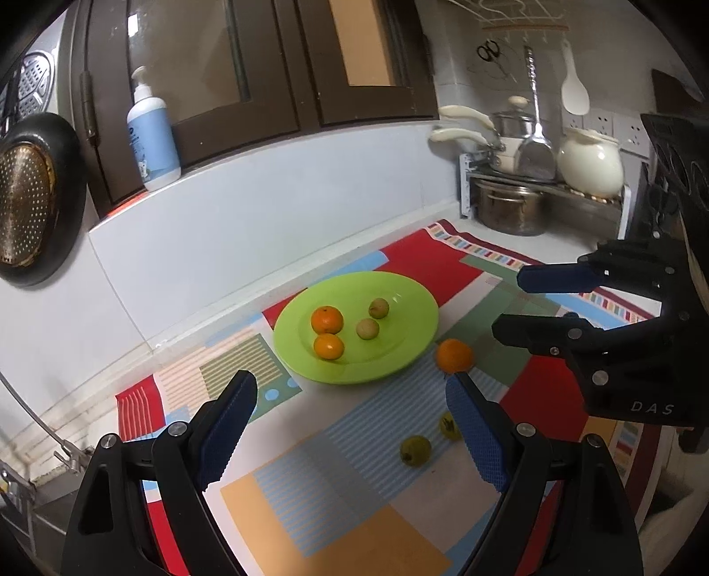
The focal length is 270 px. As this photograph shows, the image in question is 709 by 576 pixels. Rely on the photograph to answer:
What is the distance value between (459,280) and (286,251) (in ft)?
0.907

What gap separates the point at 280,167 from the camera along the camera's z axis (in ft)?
1.142

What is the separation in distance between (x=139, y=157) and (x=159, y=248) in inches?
5.10

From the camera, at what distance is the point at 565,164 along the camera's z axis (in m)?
0.353

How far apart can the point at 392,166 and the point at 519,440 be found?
1.626 ft

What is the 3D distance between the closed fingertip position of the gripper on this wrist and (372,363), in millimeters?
168

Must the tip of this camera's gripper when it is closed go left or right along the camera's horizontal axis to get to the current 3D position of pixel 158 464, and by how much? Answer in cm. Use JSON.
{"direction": "left", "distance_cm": 5.2}

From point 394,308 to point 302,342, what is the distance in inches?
5.19

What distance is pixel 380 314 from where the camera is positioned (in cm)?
35.7

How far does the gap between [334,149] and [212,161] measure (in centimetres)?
19.2

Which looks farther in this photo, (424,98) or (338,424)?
(424,98)

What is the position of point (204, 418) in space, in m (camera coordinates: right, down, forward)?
(-0.048, 0.039, 0.074)

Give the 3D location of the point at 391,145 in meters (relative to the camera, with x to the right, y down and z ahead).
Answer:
(0.074, -0.287, 0.440)

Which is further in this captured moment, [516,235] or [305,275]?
[516,235]

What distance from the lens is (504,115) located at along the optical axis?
40.7 centimetres

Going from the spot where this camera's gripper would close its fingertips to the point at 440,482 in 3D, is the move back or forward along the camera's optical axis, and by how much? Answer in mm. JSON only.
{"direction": "forward", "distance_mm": 51}

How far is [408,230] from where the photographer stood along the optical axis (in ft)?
1.733

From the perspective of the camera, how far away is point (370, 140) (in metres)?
0.411

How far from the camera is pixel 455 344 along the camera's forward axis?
0.262 m

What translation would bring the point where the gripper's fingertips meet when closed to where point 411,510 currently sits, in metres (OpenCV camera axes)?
(0.048, 0.132, 0.036)

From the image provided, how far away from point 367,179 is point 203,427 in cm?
45.6

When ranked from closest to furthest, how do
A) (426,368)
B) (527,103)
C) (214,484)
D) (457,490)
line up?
(457,490) < (214,484) < (426,368) < (527,103)

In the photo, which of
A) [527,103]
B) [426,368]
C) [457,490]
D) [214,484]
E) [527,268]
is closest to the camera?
[527,268]

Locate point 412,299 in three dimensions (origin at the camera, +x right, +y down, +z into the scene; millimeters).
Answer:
(84, -2, 369)

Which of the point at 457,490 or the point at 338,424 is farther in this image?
the point at 338,424

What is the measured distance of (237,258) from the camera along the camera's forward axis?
367 millimetres

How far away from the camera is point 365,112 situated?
447 mm
